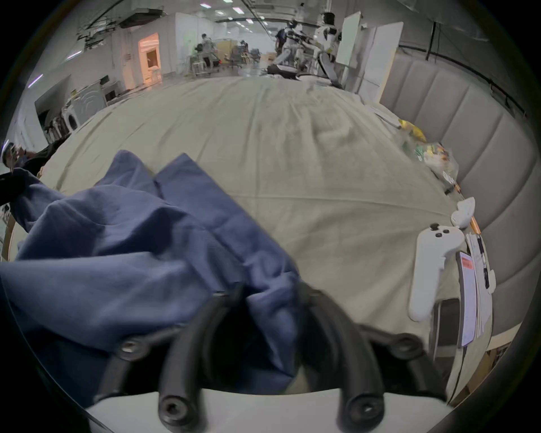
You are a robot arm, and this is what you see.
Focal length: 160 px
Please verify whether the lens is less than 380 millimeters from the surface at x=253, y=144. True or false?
True
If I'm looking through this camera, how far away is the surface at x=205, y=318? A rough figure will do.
63 millimeters
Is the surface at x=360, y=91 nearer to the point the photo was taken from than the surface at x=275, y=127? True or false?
False
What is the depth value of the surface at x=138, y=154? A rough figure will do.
180 millimeters
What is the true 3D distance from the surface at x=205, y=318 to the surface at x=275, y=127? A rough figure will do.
265 millimeters
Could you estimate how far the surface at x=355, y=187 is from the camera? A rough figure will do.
176 millimeters
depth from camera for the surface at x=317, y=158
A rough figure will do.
198 millimeters
